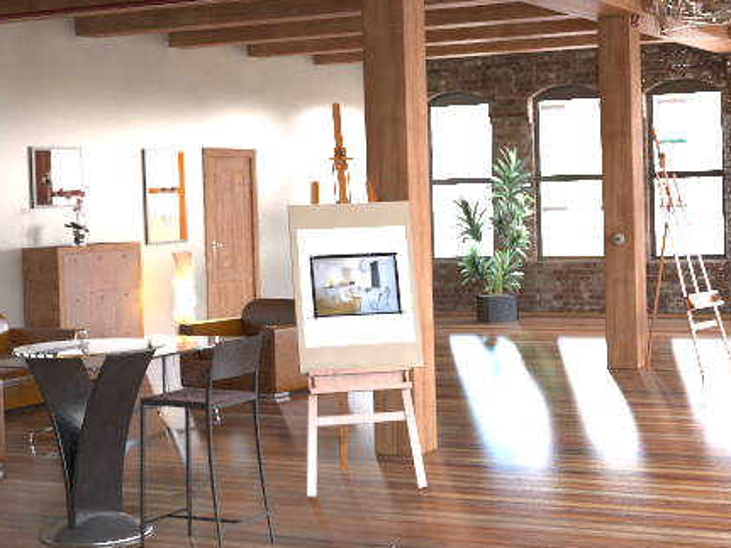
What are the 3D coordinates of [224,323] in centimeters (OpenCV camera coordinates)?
(-119, 41, 1277)

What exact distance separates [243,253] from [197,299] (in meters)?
1.03

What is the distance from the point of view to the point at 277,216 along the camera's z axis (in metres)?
17.0

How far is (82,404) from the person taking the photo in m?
7.47

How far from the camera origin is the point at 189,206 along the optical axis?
15481 millimetres

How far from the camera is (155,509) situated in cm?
793

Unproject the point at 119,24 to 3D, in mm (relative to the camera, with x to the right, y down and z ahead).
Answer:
(-2224, -2260, 13620)

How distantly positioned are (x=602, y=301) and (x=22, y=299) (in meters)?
7.72

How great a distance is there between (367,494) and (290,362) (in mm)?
4024

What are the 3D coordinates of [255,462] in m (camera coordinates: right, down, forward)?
(-0.67, 1.14, 9.20)

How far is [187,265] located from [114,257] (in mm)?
805

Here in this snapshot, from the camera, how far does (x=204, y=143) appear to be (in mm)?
15726

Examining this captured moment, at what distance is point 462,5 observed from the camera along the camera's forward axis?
12294mm

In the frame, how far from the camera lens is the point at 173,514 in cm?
707

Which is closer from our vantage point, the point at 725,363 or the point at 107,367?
the point at 107,367

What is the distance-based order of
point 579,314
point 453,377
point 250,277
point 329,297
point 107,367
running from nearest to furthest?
point 107,367 < point 329,297 < point 453,377 < point 250,277 < point 579,314

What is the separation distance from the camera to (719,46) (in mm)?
16265

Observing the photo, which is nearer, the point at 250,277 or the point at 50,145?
the point at 50,145

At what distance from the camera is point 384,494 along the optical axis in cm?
810

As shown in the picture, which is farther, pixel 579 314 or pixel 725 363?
pixel 579 314

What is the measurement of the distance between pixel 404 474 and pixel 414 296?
105 cm

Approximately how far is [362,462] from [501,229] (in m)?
9.19

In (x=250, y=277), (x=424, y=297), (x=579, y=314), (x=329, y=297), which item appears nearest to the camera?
(x=329, y=297)
